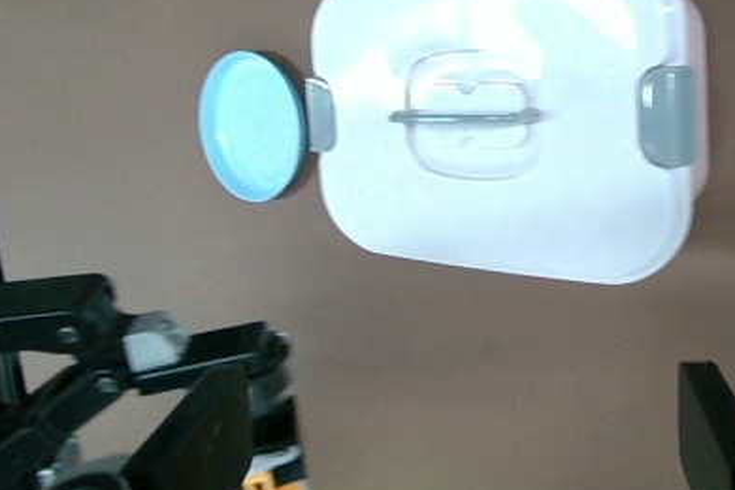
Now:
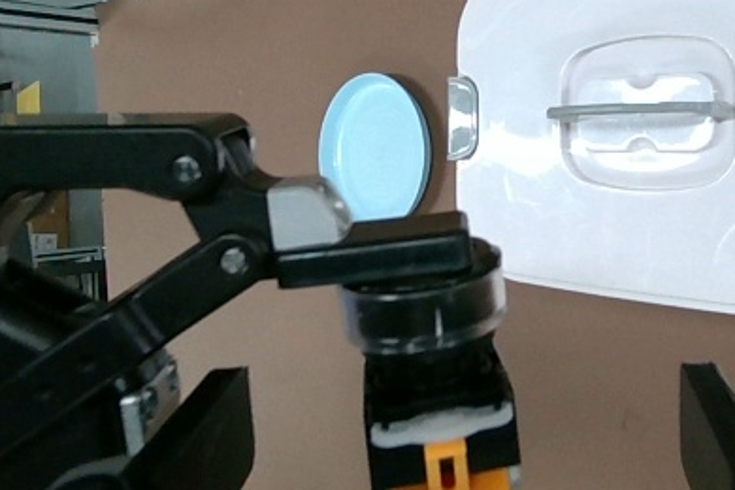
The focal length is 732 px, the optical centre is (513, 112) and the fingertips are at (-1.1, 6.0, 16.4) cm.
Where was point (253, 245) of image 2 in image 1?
[117, 374]
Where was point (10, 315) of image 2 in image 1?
out of view
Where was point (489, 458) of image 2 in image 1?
[287, 477]
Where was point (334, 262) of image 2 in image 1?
[174, 375]
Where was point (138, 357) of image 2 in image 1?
[49, 449]
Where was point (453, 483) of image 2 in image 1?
out of view
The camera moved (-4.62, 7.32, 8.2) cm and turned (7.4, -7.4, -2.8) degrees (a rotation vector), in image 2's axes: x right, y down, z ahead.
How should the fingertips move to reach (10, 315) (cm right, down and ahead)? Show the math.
Same point in image 1: out of view, so can't triangulate
Depth by eye ≈ 15.4 cm
Right of the camera = (x - centre x) × depth / focal length = (10 - 513) × 15.4 / 732 = -10.6 cm
Down from the camera = (y - centre y) × depth / focal length = (315 - 112) × 15.4 / 732 = 4.3 cm
Offset = (right, down, depth) - fingertips = (-10.6, 4.3, 15.4) - (-1.1, 6.0, 16.4) = (-9.5, -1.7, -1.0) cm
Between the fingers? no
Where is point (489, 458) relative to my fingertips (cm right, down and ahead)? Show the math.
Same point in image 1: (287, 477)
Lens distortion: small
Without the rotation = (287, 477) rotated by (-7.4, 7.4, 2.8) degrees = (354, 579)
Disparity in x = 354 - 489 = -135 px
Pixels from centre = 354 - 513 = -159 px
Depth = (focal length × move right - pixels from centre × move ahead) / disparity = (732 × (-4.62) - (-159) × 8.2) / (-135) = (-3381.84 - (-1303.8)) / (-135) = -2078.04 / (-135) = 15.4 cm
Right of the camera = (x - centre x) × depth / focal length = (489 - 513) × 15.4 / 732 = -0.5 cm
Down from the camera = (y - centre y) × depth / focal length = (458 - 112) × 15.4 / 732 = 7.3 cm
Offset = (right, down, depth) - fingertips = (-0.5, 7.3, 15.4) - (-1.1, 6.0, 16.4) = (0.6, 1.3, -1.0) cm
Between the fingers? maybe
